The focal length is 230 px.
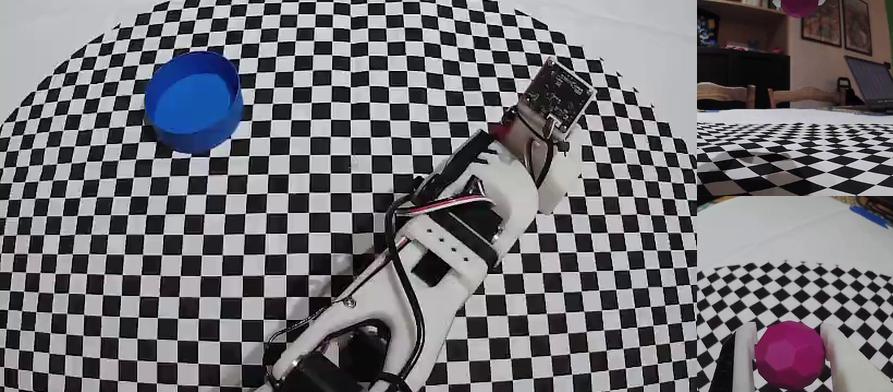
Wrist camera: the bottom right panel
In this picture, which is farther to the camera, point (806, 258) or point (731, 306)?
point (806, 258)

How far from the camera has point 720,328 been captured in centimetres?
27.1

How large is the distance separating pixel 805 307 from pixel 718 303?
0.401 ft

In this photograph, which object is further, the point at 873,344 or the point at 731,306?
the point at 731,306

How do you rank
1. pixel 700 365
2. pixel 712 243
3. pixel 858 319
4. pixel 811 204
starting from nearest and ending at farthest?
pixel 700 365 < pixel 858 319 < pixel 712 243 < pixel 811 204

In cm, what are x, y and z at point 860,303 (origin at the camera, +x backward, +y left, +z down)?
(-30.7, -9.3, 1.4)

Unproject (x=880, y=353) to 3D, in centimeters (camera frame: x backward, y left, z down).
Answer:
(-25.2, -10.7, 7.4)

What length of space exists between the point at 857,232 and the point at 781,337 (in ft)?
1.28

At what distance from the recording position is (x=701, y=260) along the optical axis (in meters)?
0.36

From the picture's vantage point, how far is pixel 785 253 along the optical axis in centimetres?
37.9

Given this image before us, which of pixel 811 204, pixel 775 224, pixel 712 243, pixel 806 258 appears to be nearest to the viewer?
pixel 806 258

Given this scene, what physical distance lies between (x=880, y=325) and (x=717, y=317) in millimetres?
219

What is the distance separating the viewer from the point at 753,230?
0.43 m

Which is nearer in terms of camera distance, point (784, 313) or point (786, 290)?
point (784, 313)

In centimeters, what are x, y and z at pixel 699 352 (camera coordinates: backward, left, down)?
(-24.5, 11.8, 7.2)

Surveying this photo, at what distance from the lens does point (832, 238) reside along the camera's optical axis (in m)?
0.42

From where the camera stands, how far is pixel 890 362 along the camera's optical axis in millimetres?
243

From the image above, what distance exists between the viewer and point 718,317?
28.3 centimetres

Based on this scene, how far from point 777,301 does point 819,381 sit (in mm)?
126

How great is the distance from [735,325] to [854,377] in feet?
0.73

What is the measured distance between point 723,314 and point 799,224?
25.9 centimetres

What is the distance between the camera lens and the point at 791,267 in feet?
1.16

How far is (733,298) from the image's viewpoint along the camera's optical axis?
307 millimetres
